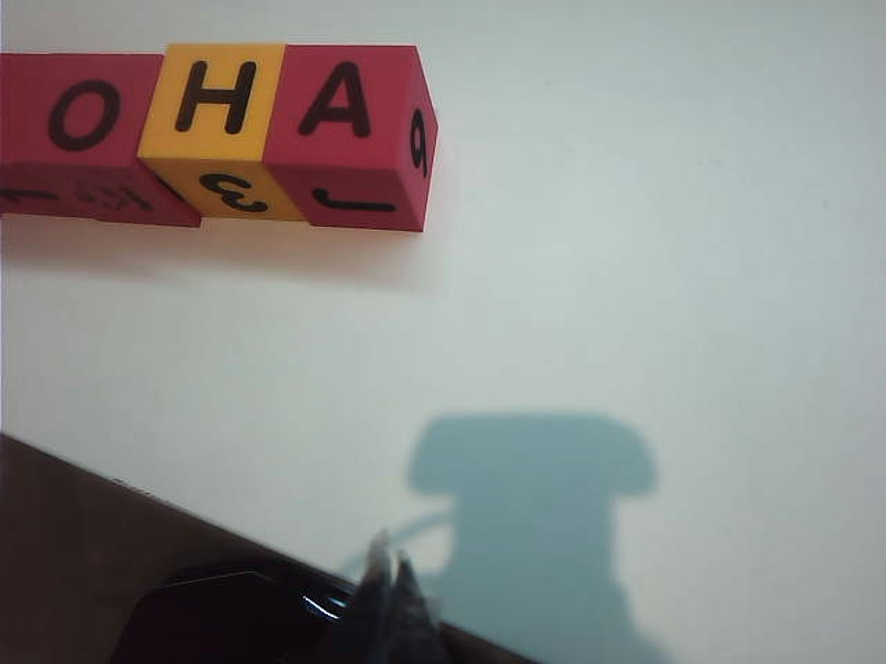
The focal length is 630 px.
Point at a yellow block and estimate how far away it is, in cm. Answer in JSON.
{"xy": [204, 134], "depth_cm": 23.5}
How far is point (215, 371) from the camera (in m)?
0.261
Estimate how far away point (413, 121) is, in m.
0.238
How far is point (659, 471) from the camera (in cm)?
22.7
